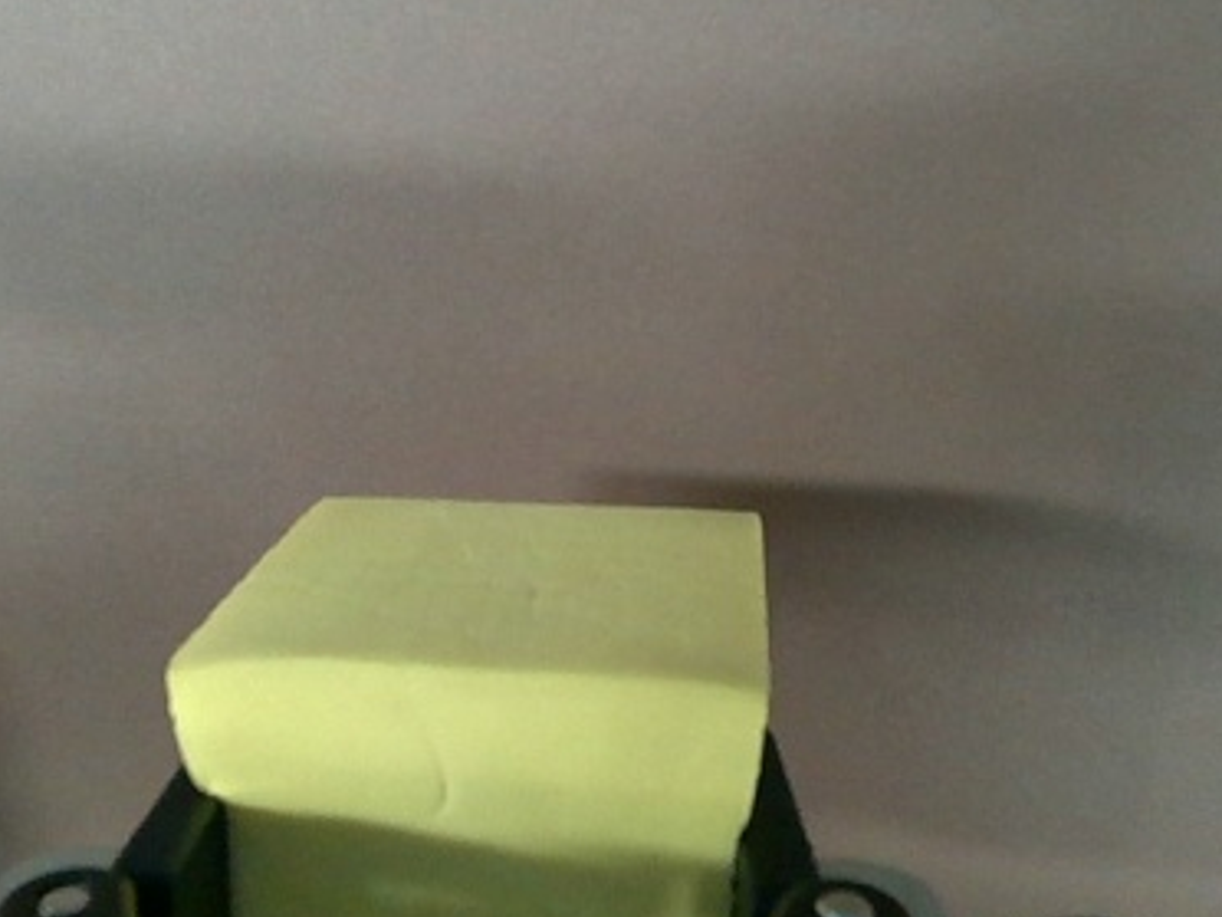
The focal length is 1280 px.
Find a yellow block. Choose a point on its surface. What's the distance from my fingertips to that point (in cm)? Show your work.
Where the fingertips would meet: at (489, 828), depth: about 16.4 cm
Yellow block: at (474, 718), depth: about 12.9 cm
Ahead = object depth - fingertip depth = 12.9 - 16.4 = -3.5 cm
Right of the fingertips: about 0.1 cm
Down from the fingertips: about -2.4 cm
Straight-line distance = sqrt(ahead^2 + right^2 + down^2) = sqrt((-3.5)^2 + 0.1^2 + (-2.4)^2) = 4.2 cm
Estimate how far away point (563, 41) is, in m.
0.24
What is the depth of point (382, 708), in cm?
13.0
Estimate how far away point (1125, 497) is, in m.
0.24
